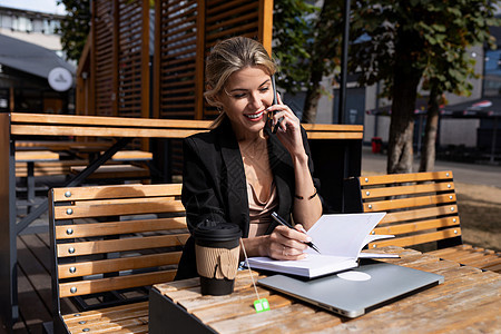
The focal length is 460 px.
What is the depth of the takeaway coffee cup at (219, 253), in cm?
115.7
